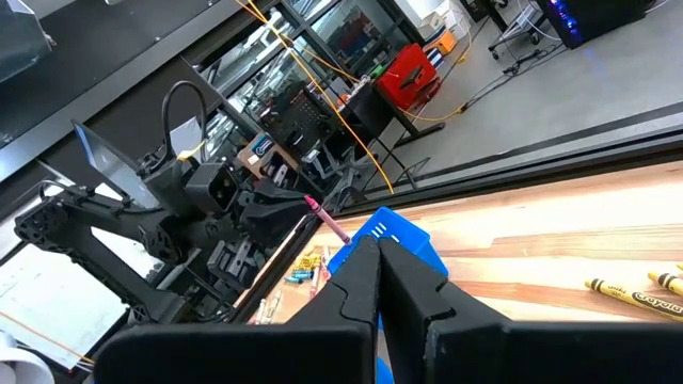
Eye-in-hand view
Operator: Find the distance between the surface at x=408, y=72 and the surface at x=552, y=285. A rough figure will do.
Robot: 408 cm
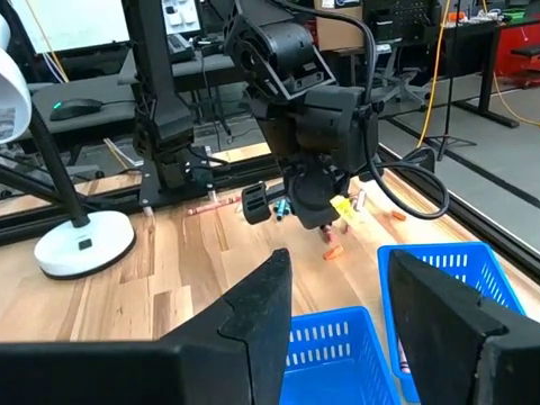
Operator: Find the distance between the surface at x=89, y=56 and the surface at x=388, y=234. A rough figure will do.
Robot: 306 cm
